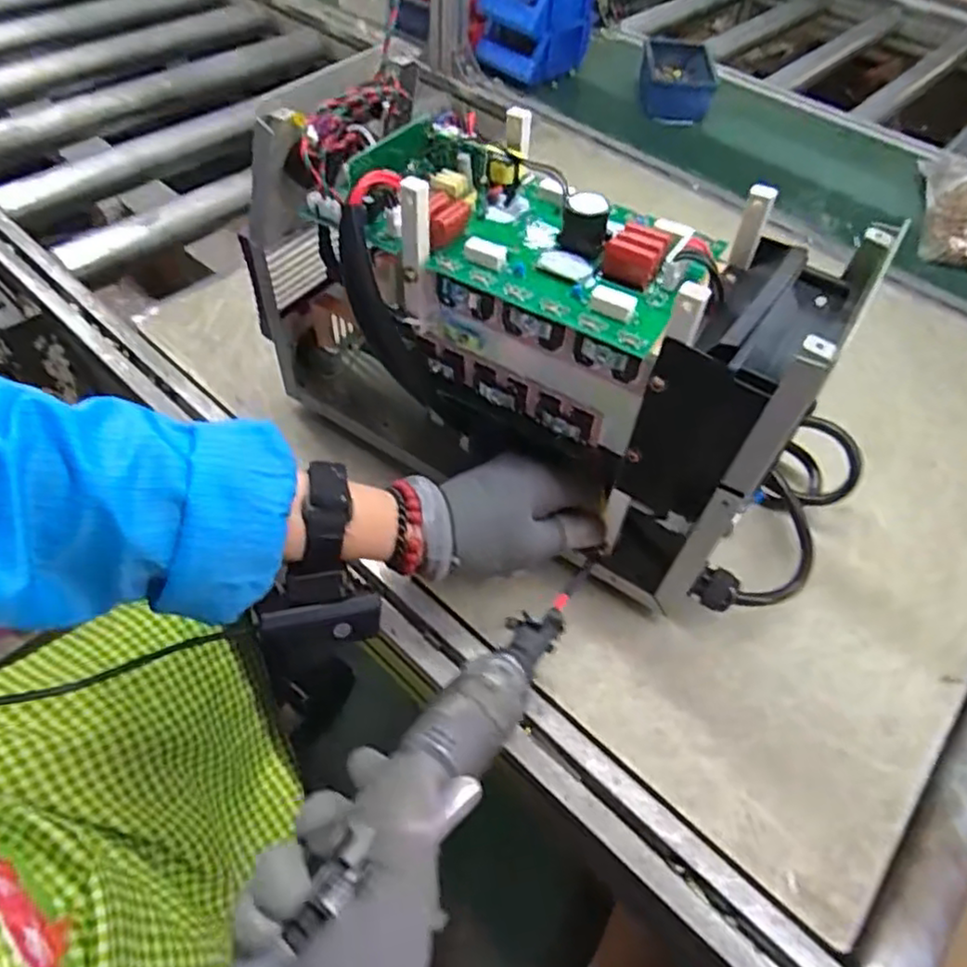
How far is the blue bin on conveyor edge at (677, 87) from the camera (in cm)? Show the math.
Edges: (676, 39), (676, 125)
Real size ≈ 12.4 cm
Size in pixels = 125 - 39 = 86 px
Focal length ≈ 660 px
Depth = focal length · real size / size in pixels = 660 · 12.4 / 86 = 95.2 cm
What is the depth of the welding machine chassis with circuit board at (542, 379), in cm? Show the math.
Edges: (252, 145), (887, 271)
Real size ≈ 43.6 cm
Size in pixels = √((887 - 252)² + (271 - 145)²) = 647 px
Depth = focal length · real size / size in pixels = 660 · 43.6 / 647 = 44.5 cm
